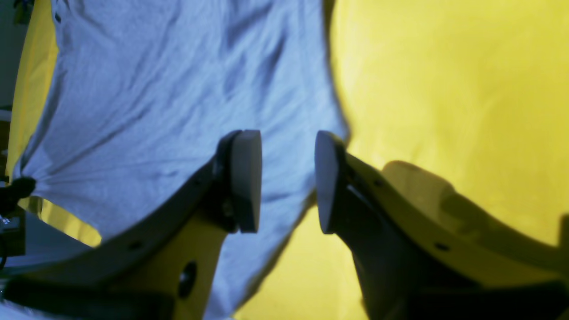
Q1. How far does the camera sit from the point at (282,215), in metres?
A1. 0.20

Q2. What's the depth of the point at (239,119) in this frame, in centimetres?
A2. 23

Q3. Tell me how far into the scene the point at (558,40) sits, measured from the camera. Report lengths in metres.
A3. 0.12

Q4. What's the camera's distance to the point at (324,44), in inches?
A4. 7

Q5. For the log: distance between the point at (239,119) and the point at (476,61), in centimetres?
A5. 18

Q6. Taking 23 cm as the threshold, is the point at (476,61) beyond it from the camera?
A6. No.

